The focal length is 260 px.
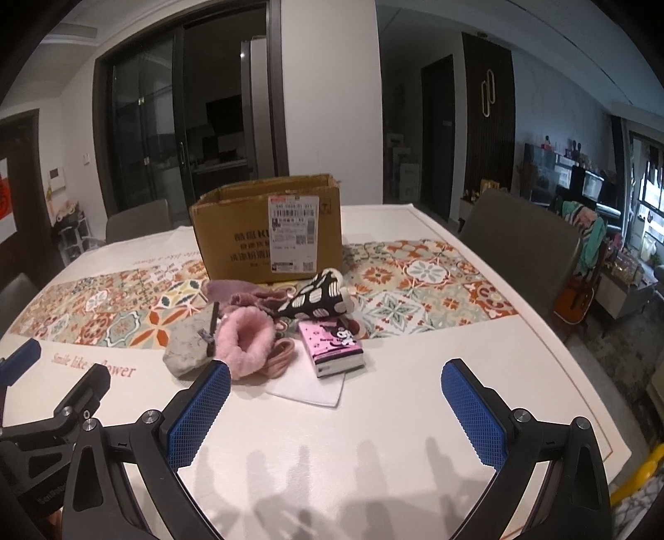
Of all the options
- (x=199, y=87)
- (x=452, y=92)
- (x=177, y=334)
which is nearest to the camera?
(x=177, y=334)

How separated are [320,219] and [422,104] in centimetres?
362.6

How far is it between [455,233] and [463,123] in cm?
119.7

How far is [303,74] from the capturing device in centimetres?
110.6

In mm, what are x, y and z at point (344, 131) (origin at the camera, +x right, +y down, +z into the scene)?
(53, -919, 1324)

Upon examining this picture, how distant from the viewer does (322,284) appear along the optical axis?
282 mm

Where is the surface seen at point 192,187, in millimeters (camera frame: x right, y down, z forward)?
(-997, -691, 1490)

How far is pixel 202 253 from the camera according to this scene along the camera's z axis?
37.1 cm

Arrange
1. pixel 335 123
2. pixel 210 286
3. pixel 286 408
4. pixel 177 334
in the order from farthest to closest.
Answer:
1. pixel 335 123
2. pixel 210 286
3. pixel 177 334
4. pixel 286 408

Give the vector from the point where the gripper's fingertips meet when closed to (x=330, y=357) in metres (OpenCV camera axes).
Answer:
(-0.006, 0.033, 0.112)

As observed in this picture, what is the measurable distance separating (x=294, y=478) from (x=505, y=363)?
26.1cm

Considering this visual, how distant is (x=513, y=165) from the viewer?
2094mm

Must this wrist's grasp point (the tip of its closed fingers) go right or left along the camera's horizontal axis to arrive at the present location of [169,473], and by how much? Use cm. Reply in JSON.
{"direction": "left", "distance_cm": 4.2}

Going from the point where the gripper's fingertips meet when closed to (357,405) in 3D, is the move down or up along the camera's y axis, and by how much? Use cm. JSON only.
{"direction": "down", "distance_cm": 7.8}

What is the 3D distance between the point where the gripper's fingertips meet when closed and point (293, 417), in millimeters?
130

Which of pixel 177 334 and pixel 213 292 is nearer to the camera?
pixel 177 334

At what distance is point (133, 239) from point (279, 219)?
81.7 centimetres

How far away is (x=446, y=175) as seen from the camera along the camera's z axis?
2.633 m

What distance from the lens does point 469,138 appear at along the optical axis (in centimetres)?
197.6

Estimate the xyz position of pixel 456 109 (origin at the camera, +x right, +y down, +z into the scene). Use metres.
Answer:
(1.285, -1.873, 2.018)

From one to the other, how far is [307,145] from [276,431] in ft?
4.966

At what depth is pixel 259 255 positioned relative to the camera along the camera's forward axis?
38.5 centimetres

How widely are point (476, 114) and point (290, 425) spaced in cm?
282.3

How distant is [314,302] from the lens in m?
0.276

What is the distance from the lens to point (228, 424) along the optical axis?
0.676 feet

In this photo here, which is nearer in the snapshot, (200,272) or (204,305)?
(204,305)
